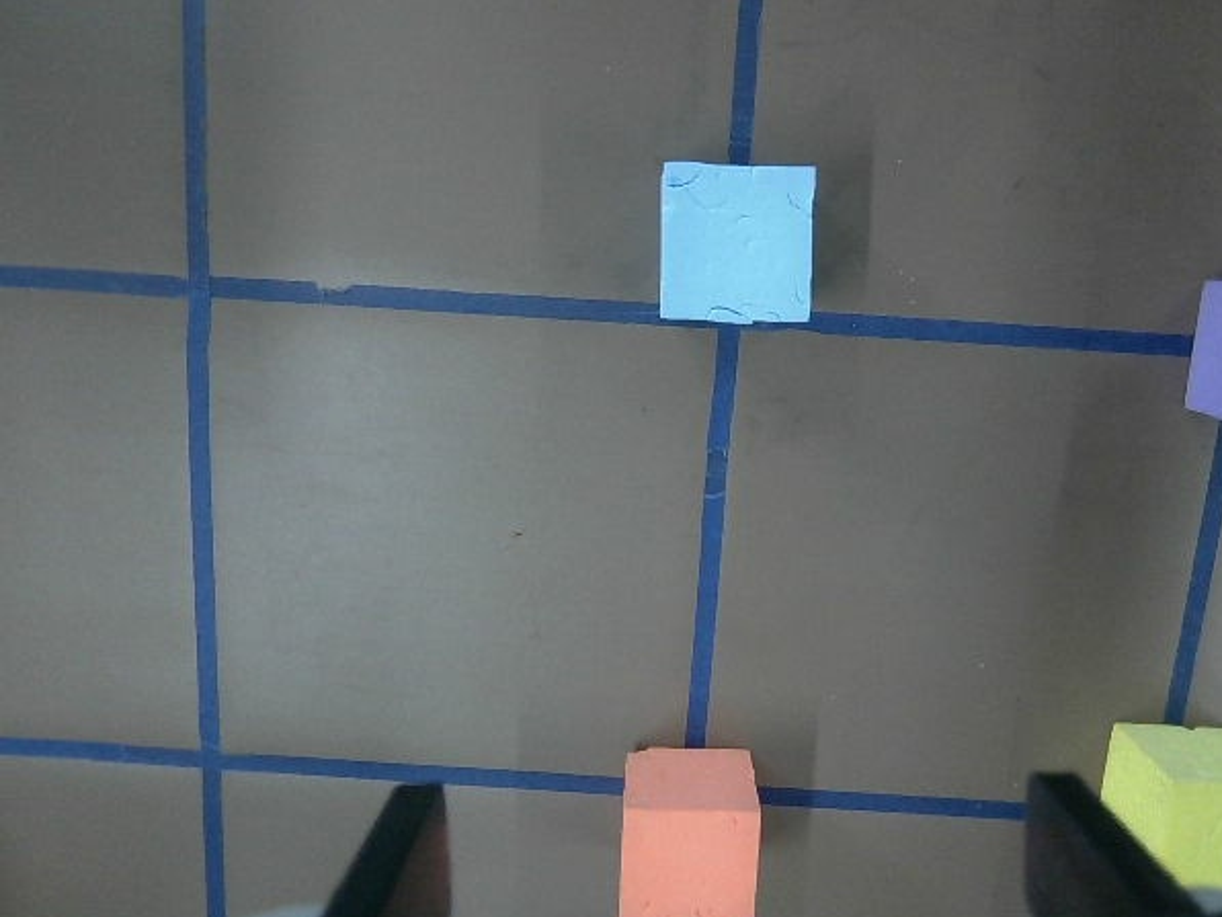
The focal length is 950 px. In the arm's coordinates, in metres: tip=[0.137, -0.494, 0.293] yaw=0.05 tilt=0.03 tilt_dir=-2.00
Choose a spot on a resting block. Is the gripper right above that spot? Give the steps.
Resting block: pixel (689, 846)
Where the gripper would land: (694, 493)
Error right in the image ~ -0.006 m
Error up in the image ~ -0.150 m
Image right, in the arm's axes = (cos(yaw), sin(yaw)) = (cos(0.05), sin(0.05)) = (0.999, 0.050)
Image up, in the arm's axes = (-sin(yaw), cos(yaw)) = (-0.050, 0.999)
Move = error right * image right + error up * image up = -0.006 * (0.999, 0.050) + (-0.150) * (-0.050, 0.999) = (0.002, -0.150) m
New position = tip + move = (0.137, -0.494) + (0.002, -0.150) = (0.139, -0.644) m
Length of the move = sqrt(0.002**2 + (-0.150)**2) = 0.150 m
Lined up (within 0.02 m)? 0.150 >= 0.02, so no
